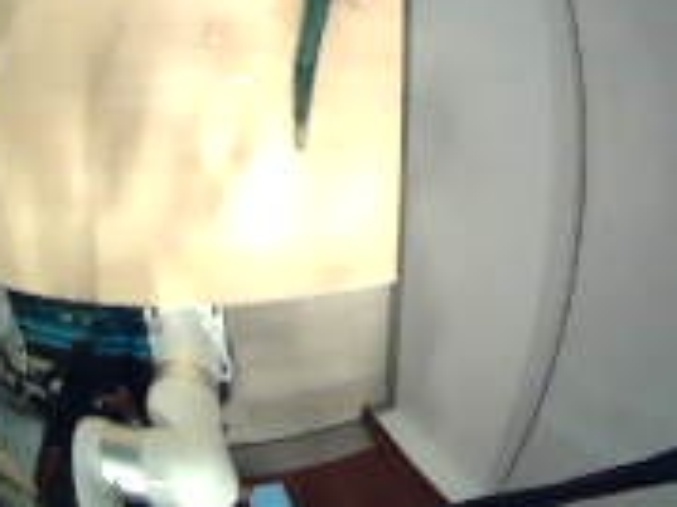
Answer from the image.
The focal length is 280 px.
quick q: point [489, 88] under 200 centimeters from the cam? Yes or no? yes
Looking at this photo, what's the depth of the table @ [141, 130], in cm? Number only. 33.5
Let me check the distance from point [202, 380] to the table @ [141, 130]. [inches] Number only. 14.4
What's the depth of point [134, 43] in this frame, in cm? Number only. 28.4
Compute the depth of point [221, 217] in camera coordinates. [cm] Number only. 41.4
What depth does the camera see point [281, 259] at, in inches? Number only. 18.4
